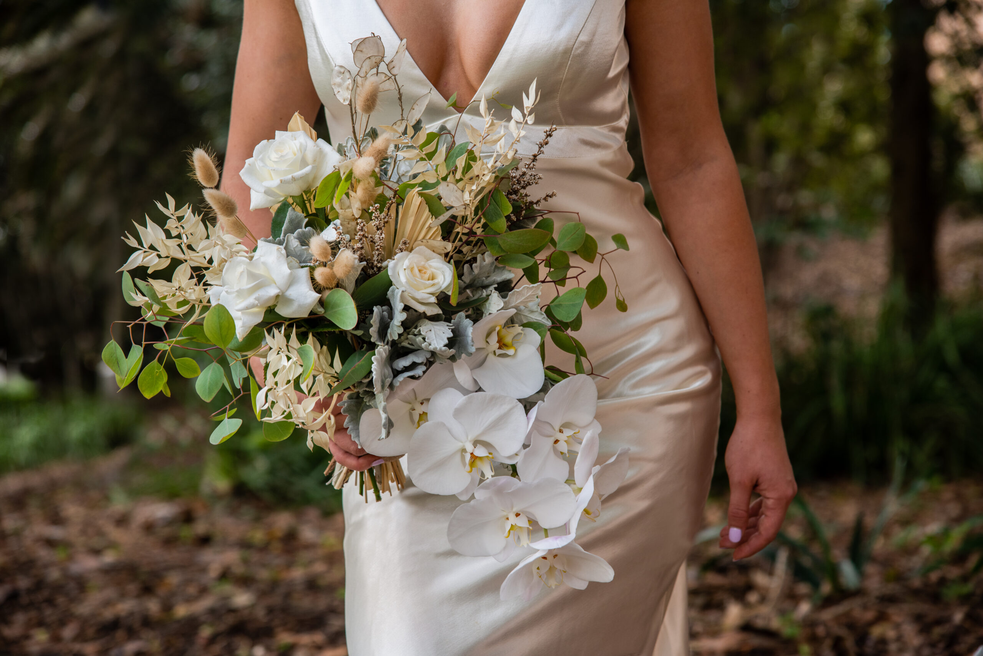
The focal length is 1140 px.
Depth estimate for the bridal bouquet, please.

Approximately 91.8 cm.

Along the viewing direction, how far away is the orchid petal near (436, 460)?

Roughly 95.6 cm.

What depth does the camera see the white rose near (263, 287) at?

89.2 cm, roughly.

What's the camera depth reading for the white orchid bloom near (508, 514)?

Roughly 94.5 cm from the viewpoint.

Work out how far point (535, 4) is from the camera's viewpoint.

Close to 115.6 cm.

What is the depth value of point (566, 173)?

Somewhere near 118.7 cm.

